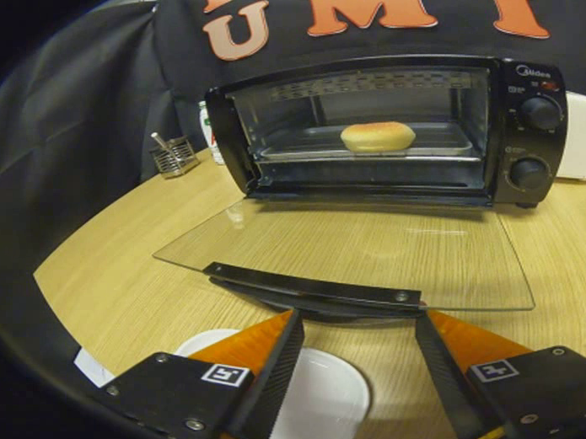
real distance point 367,16 to point 549,165 (cm)	73
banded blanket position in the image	not visible
point 222,72 depth (from camera) (cm)	89
toaster oven (x, y)	530,144
